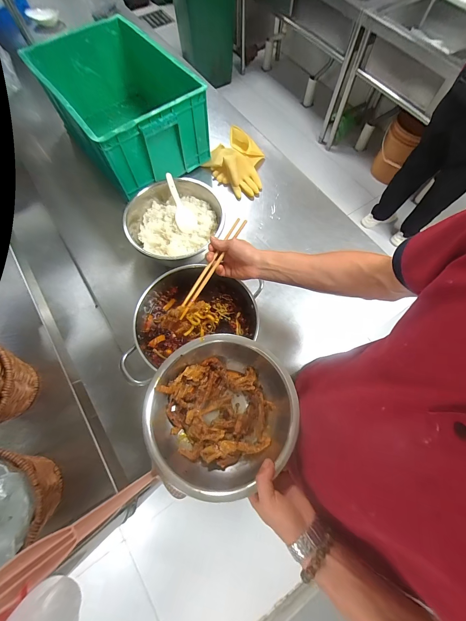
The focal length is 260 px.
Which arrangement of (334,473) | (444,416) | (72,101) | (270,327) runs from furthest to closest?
1. (72,101)
2. (270,327)
3. (334,473)
4. (444,416)

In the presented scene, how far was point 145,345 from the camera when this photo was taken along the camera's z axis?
0.65 m

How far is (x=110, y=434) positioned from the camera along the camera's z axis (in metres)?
0.61

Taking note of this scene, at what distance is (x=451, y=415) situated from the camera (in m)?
0.20

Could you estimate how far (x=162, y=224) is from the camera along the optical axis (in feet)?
2.45

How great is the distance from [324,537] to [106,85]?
145.6 cm

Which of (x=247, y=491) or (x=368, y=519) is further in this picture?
(x=247, y=491)

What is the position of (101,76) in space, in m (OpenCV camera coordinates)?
(-0.488, -0.871, 0.973)

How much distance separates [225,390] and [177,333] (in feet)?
0.71

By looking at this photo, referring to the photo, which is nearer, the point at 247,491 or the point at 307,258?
the point at 247,491

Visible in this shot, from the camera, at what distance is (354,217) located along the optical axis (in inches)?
79.52

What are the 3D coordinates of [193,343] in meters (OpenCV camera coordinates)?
(-0.076, 0.062, 0.500)

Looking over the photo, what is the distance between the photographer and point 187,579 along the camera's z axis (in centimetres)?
112.7

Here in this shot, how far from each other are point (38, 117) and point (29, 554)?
1.67 m

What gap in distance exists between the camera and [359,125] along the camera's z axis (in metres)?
2.23

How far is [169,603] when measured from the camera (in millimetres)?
1067

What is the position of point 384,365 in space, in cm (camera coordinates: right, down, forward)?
(18.8, 6.8, 32.4)

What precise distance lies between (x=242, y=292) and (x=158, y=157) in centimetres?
50.5

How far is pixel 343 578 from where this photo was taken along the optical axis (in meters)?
0.32

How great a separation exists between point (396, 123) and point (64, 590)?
8.082 ft

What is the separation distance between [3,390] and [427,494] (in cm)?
44.2

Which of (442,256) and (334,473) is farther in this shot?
(334,473)

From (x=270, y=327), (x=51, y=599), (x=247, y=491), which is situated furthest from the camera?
(x=270, y=327)
